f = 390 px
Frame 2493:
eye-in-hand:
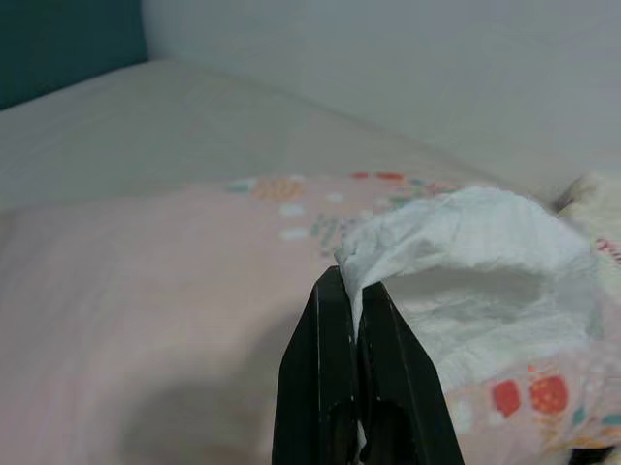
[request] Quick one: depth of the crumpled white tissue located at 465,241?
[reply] 104 mm.
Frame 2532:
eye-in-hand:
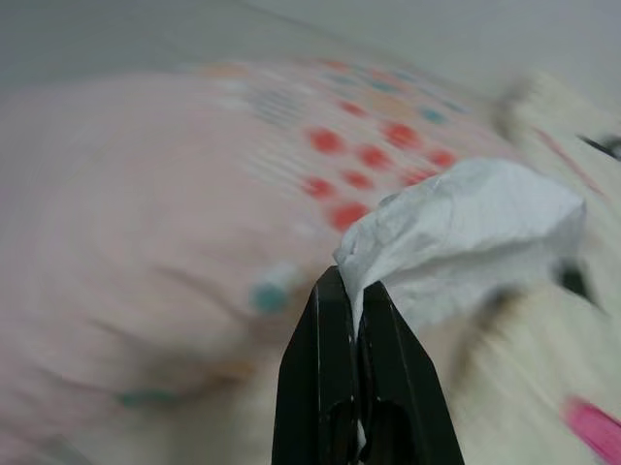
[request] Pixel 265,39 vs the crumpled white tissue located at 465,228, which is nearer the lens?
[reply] The crumpled white tissue located at 465,228.
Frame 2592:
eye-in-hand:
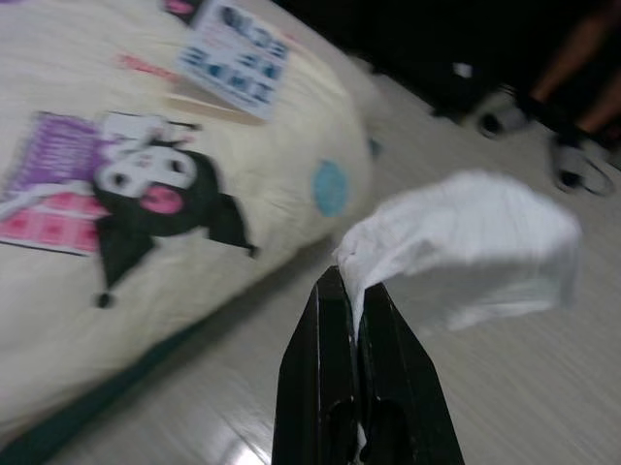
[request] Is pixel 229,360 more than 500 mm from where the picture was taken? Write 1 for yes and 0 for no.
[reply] 1
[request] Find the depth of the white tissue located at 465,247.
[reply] 105 mm.
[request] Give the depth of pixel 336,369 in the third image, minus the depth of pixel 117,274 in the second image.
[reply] -205 mm.
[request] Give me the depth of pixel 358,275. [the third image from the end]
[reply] 88 mm.
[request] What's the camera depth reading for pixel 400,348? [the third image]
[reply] 76 mm.
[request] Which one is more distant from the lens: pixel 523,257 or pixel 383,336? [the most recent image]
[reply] Pixel 523,257.
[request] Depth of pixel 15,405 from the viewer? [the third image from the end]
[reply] 244 mm.
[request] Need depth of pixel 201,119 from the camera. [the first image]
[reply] 828 mm.
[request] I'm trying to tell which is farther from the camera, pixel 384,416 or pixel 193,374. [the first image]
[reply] Pixel 193,374.
